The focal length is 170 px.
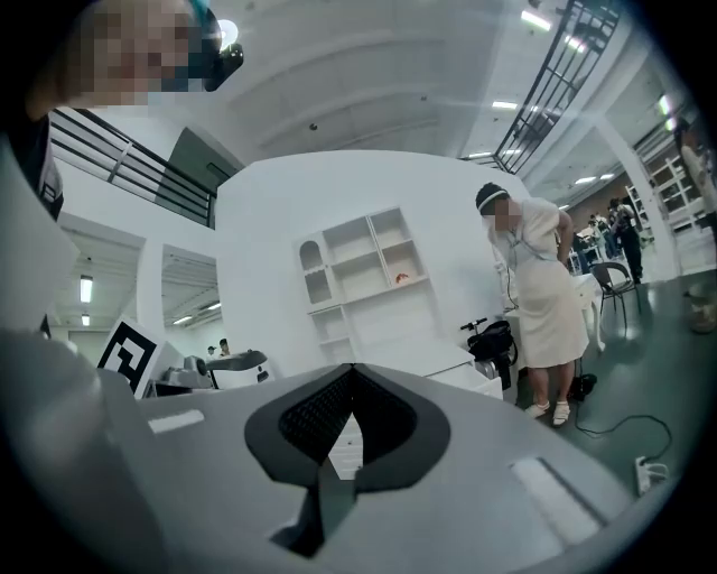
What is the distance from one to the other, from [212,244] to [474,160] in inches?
251.60

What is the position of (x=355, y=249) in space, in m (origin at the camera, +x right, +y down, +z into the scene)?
(-0.008, -0.316, 1.566)

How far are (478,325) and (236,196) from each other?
3.281 metres

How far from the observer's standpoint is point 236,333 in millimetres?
1705

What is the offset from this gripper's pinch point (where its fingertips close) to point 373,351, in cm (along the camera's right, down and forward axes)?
(15.5, 54.0, 129.8)

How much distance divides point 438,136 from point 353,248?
5547mm

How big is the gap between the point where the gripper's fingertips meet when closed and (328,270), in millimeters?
1221

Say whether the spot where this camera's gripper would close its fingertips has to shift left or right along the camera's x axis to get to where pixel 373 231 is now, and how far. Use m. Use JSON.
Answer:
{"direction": "right", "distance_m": 0.141}

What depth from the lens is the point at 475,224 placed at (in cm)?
138.6

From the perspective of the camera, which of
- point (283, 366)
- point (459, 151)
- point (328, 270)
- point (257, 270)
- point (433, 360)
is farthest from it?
point (459, 151)

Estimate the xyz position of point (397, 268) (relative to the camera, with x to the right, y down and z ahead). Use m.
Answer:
(0.356, -0.129, 1.459)

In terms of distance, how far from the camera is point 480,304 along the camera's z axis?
50.93 inches

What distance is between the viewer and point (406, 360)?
1056 mm

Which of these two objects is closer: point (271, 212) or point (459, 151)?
point (271, 212)

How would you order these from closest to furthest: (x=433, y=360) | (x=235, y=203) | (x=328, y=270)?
1. (x=433, y=360)
2. (x=328, y=270)
3. (x=235, y=203)

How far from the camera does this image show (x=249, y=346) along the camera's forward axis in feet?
5.418

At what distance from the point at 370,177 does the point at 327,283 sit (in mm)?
1215

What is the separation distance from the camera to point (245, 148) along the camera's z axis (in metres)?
3.202

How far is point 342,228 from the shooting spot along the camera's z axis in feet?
4.581

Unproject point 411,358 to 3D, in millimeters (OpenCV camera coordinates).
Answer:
(374, 510, 1065)

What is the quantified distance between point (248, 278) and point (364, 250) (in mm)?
1348

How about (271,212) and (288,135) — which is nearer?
(271,212)

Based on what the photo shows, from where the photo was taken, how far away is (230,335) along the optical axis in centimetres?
172.7

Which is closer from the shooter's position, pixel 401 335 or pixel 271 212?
pixel 401 335

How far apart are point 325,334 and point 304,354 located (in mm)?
332

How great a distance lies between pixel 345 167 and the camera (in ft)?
5.546

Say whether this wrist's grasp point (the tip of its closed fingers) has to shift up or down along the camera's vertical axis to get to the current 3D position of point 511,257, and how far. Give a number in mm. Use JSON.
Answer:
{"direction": "up", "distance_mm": 199}
